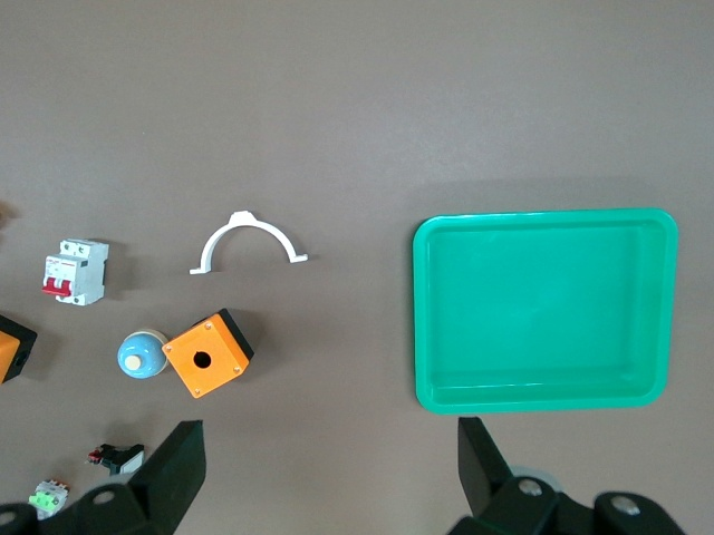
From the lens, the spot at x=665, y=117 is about 53.7 cm away.
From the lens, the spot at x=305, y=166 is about 54.8 cm away.
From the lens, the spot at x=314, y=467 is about 61.3 cm away.
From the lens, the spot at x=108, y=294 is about 57.5 cm away.
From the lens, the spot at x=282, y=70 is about 53.0 cm away.
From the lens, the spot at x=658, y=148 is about 54.3 cm away.
